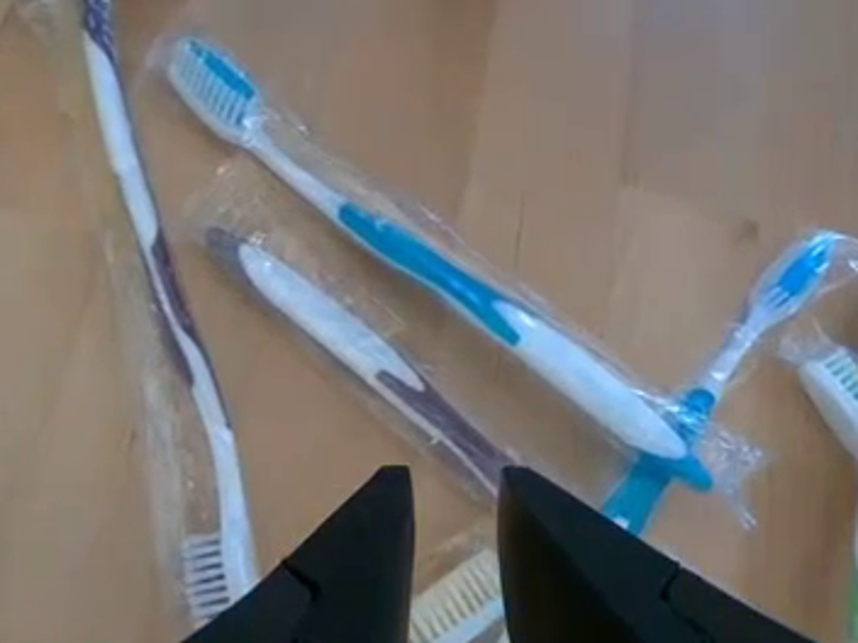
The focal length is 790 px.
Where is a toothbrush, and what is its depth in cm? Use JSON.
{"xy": [215, 88], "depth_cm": 21.8}
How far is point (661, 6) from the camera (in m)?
0.267
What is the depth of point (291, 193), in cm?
22.1
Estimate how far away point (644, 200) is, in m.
0.241
